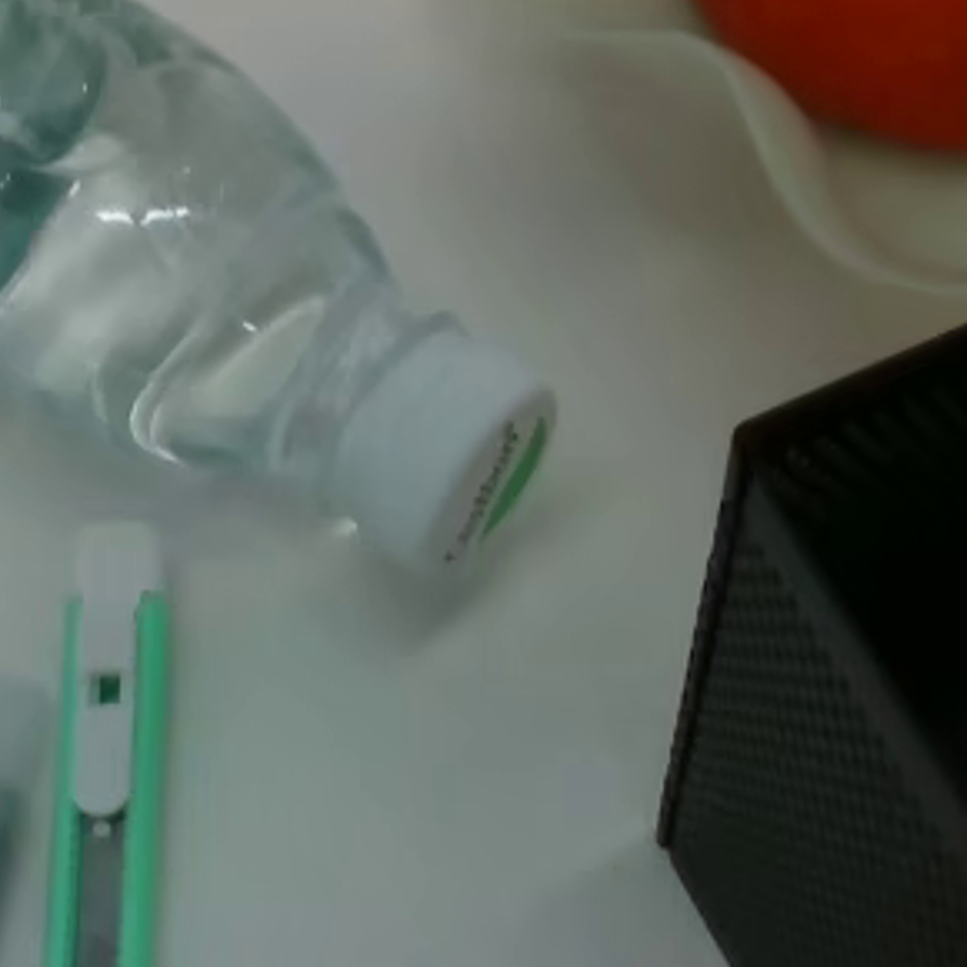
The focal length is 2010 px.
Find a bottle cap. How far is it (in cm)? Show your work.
Pixel: (448, 441)
Edges: (376, 544), (502, 355)
Apparent size = √((502 - 376)² + (544 - 355)²) = 227 px
True size ≈ 3.1 cm
Distance from the camera = focal length × true size / apparent size = 2010 × 3.1 / 227 = 27.4 cm
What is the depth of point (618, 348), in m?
0.324
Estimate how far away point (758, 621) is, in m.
0.205
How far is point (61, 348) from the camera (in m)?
0.292
